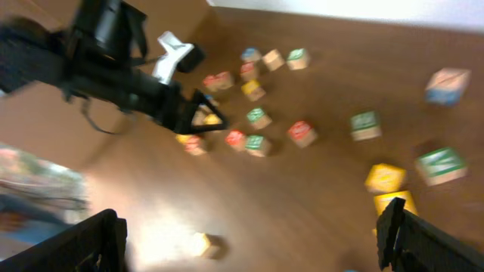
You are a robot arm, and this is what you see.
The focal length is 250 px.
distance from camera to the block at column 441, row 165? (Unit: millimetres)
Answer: 288 millimetres
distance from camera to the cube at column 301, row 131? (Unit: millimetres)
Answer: 420 millimetres
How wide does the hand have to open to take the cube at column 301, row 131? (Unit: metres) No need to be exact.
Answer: 0.04 metres
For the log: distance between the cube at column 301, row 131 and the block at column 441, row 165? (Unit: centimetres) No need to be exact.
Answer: 19 centimetres
